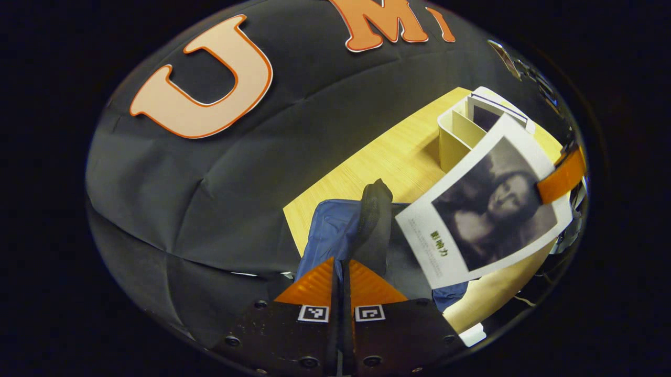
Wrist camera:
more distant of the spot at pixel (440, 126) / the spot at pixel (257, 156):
The spot at pixel (257, 156)
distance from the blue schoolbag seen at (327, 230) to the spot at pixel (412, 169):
13.4 in
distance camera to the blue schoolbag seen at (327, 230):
15.5 in
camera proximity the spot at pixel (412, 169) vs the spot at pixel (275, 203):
The spot at pixel (412, 169)
